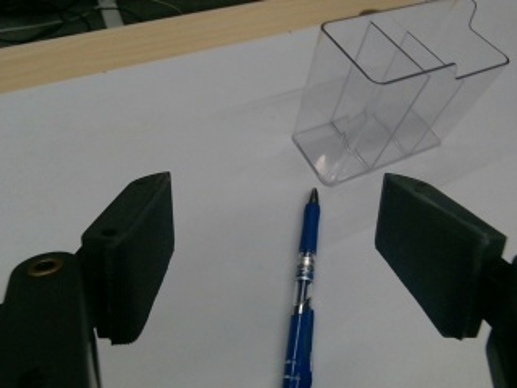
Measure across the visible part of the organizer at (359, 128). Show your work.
True size ≈ 14.5 cm
Opposite edges: (298, 116), (489, 42)
Size in the image = √((489 − 298)² + (116 − 42)²) = 205 px
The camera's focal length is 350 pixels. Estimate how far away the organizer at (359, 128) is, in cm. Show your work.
Distance = focal length × true size / size in the image = 350 × 14.5 / 205 = 24.8 cm
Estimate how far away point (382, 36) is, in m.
0.244
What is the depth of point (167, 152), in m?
0.279
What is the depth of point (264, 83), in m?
0.335
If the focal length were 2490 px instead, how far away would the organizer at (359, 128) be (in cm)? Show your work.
Distance = focal length × true size / size in the image = 2490 × 14.5 / 205 = 176.1 cm
